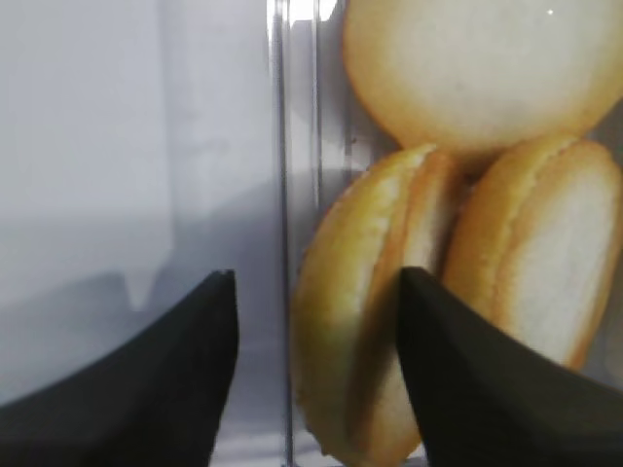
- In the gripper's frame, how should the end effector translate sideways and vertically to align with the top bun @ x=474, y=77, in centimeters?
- right 4.9 centimeters, then up 5.5 centimeters
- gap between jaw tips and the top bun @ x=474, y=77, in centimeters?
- 8.8 centimeters
